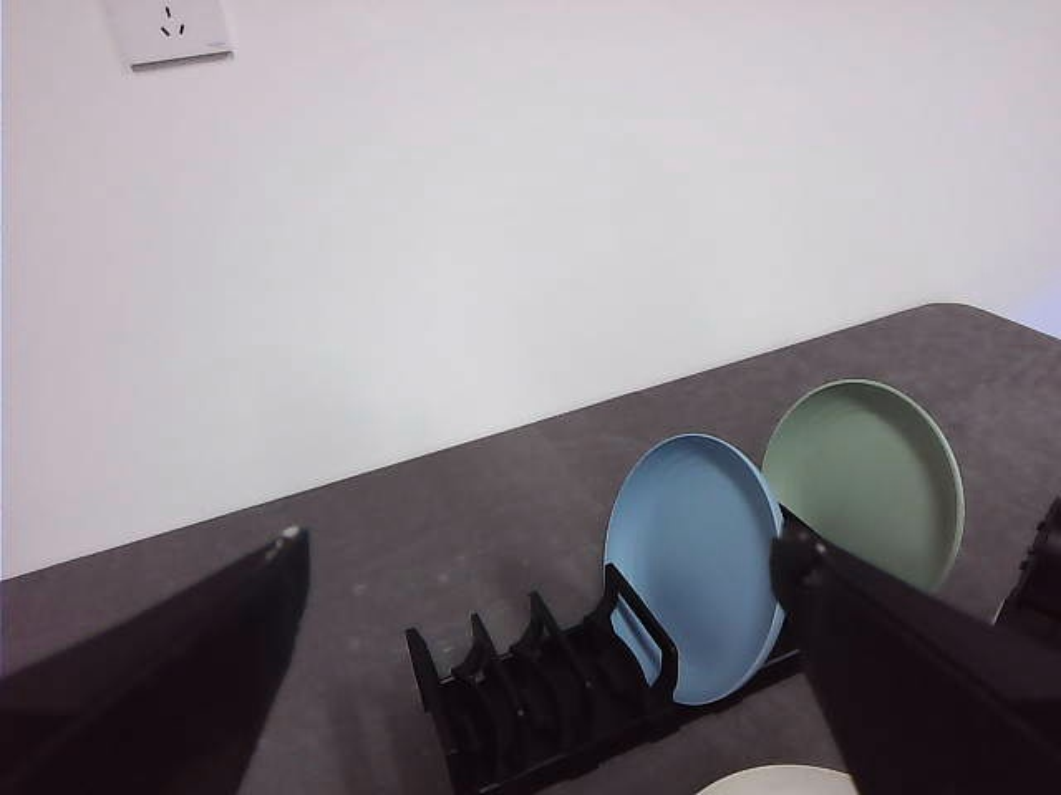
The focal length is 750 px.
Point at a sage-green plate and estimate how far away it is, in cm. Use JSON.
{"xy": [869, 474], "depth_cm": 62.9}
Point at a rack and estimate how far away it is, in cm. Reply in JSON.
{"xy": [531, 703], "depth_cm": 57.6}
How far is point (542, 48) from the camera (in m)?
0.777
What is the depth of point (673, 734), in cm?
56.6
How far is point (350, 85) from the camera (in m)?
0.727
